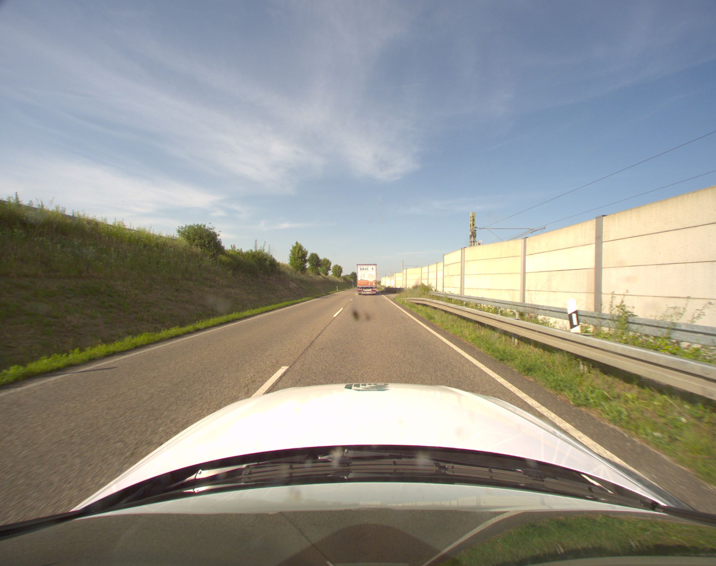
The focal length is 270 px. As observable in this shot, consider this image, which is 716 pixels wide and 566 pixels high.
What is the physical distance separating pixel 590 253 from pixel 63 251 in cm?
2171

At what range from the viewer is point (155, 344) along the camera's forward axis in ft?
22.5

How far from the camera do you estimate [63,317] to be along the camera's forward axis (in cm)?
794

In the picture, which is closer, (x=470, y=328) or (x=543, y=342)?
(x=543, y=342)

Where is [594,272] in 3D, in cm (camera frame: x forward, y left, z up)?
(1087, -941, 34)

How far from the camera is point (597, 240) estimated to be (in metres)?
10.7

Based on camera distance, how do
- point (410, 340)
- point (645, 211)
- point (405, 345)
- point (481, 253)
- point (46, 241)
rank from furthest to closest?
point (481, 253) > point (46, 241) > point (645, 211) > point (410, 340) > point (405, 345)

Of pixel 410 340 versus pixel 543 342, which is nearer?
pixel 543 342

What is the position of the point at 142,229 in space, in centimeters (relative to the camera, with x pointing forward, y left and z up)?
(1791, 1476, 345)

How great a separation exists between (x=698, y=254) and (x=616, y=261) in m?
2.45

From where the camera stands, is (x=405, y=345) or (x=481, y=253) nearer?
(x=405, y=345)

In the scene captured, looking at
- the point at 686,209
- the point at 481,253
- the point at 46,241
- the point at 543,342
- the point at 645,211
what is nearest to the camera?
the point at 543,342

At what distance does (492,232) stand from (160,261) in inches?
960

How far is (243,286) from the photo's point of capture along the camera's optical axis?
2215 centimetres

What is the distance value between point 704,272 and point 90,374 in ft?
47.4

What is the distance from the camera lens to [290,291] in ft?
104

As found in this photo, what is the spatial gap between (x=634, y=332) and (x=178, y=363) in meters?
8.60

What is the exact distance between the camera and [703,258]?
7.37 metres

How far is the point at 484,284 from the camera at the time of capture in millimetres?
18433

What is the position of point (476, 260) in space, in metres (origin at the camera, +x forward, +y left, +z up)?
(18.53, -7.85, 1.42)

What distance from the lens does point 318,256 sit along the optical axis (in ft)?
232

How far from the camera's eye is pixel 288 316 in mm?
12682

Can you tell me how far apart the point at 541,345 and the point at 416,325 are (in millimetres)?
4510
